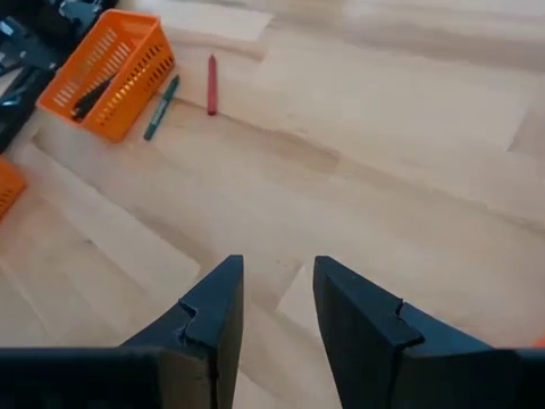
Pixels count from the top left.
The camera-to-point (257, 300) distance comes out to 284 millimetres.
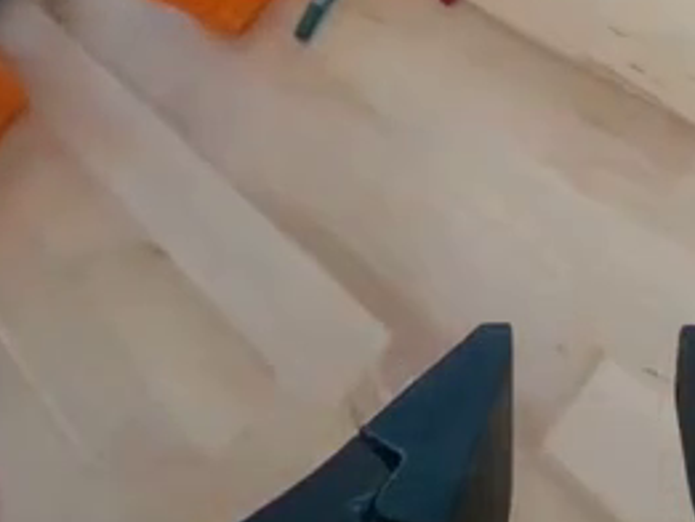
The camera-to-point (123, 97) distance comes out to 510 millimetres.
